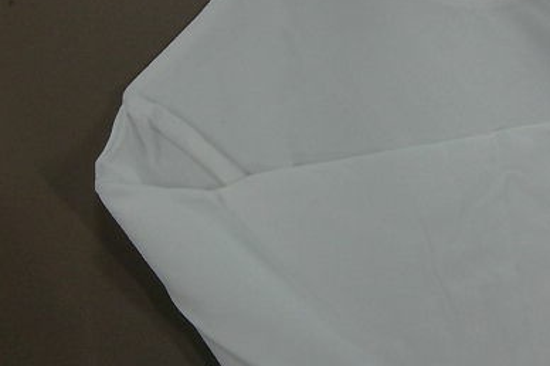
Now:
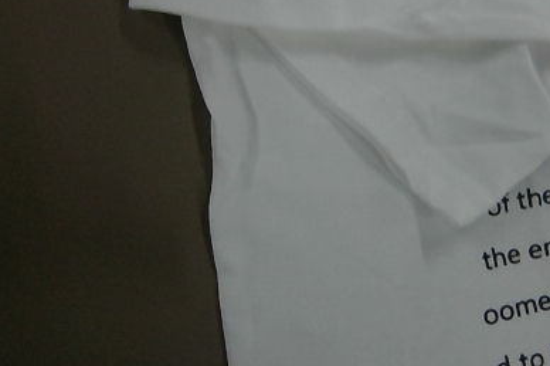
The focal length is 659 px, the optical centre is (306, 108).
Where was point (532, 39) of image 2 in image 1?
out of view
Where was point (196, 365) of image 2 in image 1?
out of view
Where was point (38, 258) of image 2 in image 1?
out of view
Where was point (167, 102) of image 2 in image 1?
out of view
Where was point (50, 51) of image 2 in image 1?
out of view
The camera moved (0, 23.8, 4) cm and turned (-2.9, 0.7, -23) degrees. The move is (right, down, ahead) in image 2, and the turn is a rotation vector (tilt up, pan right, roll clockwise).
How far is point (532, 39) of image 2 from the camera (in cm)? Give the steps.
Match in image 1: out of view, so can't triangulate
Estimated depth ≈ 29.4 cm
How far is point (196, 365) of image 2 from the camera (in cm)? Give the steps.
Match in image 1: out of view, so can't triangulate
Estimated depth ≈ 24.5 cm
